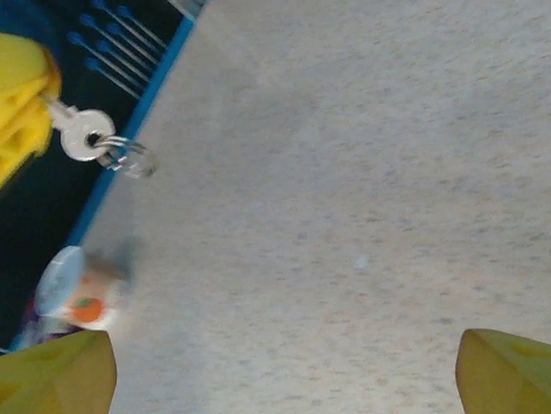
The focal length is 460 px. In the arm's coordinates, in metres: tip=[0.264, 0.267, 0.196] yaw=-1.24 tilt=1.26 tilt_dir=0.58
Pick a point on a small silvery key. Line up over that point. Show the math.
Small silvery key: at (82, 131)
Spot straight below the gripper: below the image
Gap right in the image ~ -0.053 m
Gap up in the image ~ 0.073 m
Image right, in the arm's axes = (cos(yaw), sin(yaw)) = (cos(-1.24), sin(-1.24)) = (0.325, -0.946)
Image up, in the arm's axes = (-sin(yaw), cos(yaw)) = (0.946, 0.325)
Move = gap right * image right + gap up * image up = -0.053 * (0.325, -0.946) + 0.073 * (0.946, 0.325) = (0.052, 0.074) m
New position = tip + move = (0.264, 0.267) + (0.052, 0.074) = (0.316, 0.341) m
Distance to move = sqrt(0.052**2 + 0.074**2) = 0.090 m
Lined up before moving (within 0.02 m)? 0.090 >= 0.02, so no
